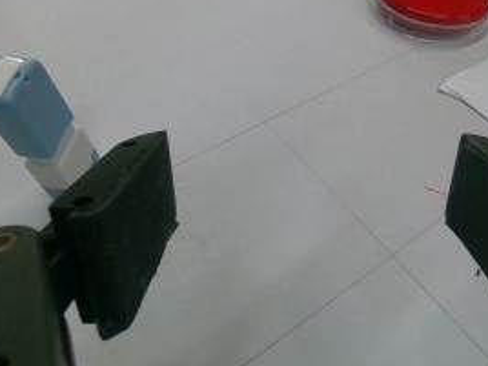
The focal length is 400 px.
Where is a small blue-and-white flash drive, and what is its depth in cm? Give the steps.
Pixel: (19, 101)
Edges: (8, 143), (61, 99)
Span in the image = sqrt((61 - 8)^2 + (143 - 99)^2) = 69 px
Physical span: about 2.4 cm
Depth = focal length * physical span / span in the image = 400 * 2.4 / 69 = 13.9 cm
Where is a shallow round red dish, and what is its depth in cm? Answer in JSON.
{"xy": [439, 8], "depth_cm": 24.5}
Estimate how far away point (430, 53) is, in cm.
23.8
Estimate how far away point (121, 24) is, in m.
0.243
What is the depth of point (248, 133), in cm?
19.7
